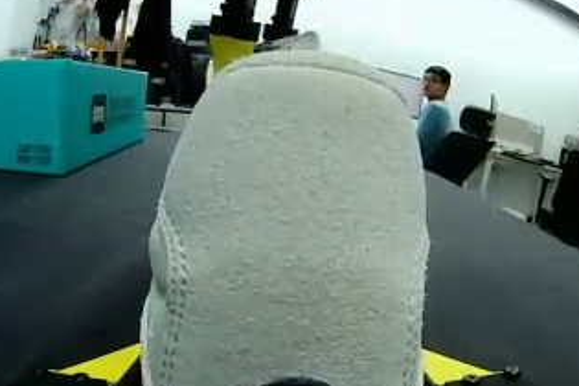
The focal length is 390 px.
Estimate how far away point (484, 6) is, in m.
2.950
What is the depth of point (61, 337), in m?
0.154
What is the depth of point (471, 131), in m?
1.882
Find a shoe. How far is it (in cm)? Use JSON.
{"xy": [283, 212], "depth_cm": 7.3}
